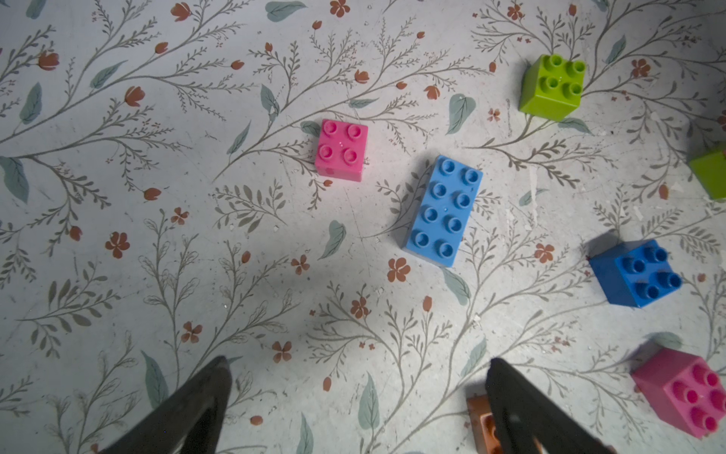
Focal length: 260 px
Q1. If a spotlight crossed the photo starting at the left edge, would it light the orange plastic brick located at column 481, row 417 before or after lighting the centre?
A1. After.

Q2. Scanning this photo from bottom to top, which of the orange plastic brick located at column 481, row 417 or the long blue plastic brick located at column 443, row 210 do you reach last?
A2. The long blue plastic brick.

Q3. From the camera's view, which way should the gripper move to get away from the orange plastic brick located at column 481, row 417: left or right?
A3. Left.

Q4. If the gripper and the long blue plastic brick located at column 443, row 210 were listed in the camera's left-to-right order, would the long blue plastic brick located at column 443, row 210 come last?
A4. Yes.

